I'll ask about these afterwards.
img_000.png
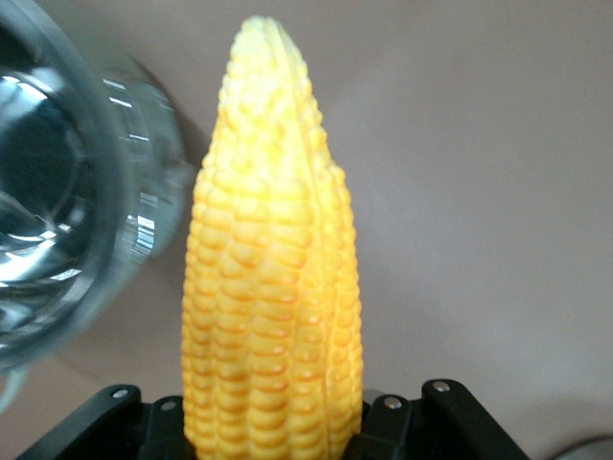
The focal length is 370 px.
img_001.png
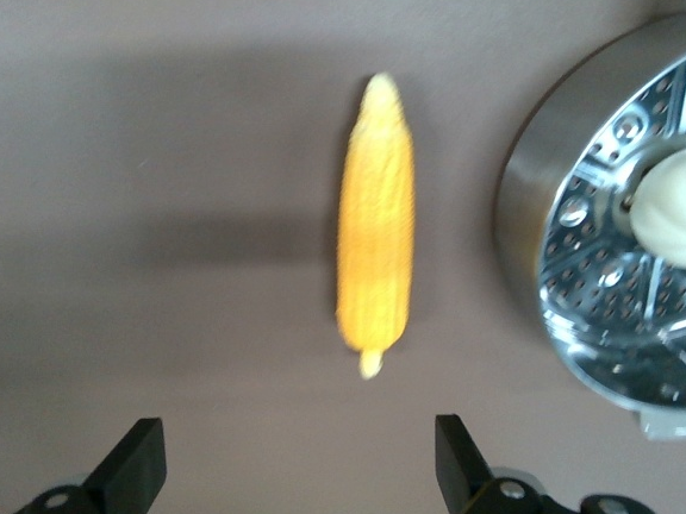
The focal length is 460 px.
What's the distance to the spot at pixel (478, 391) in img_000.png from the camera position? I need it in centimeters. Close to 44.2cm.
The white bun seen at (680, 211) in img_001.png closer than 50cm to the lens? Yes
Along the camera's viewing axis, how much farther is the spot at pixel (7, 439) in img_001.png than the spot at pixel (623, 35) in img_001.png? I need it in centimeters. 13.3cm behind.
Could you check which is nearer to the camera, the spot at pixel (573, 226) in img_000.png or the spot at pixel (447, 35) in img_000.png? I'd say the spot at pixel (447, 35) in img_000.png.
